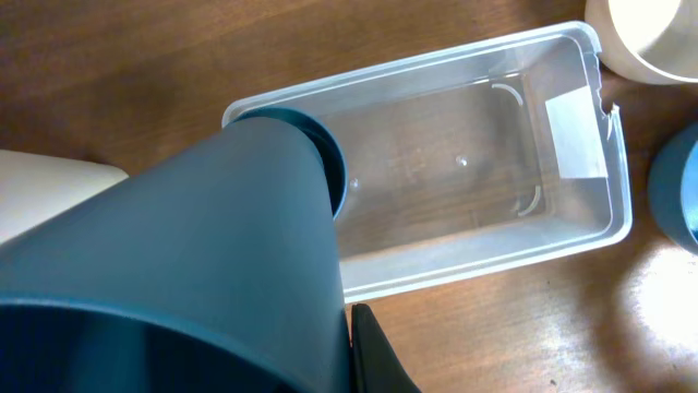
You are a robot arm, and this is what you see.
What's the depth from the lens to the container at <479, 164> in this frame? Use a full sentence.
The distance between the lens and the container at <479, 164> is 0.388m.

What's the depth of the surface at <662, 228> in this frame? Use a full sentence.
Measured from the camera, the surface at <662, 228> is 0.373m away.

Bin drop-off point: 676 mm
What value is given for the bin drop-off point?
The bin drop-off point is given as 676 mm.

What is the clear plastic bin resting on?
A brown wooden surface.

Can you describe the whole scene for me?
A clear rectangular plastic bin with a chipped rim sits on a wooden surface, with a white label on one end. A large blue cup-like object fills the lower left close to the camera, and another blue rounded item is at the bin's left end. Parts of white and blue cup-like objects show around the edges of the view.

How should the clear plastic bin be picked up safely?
Hold it by an undamaged part of the rim, keeping clear of the broken, jagged edge.

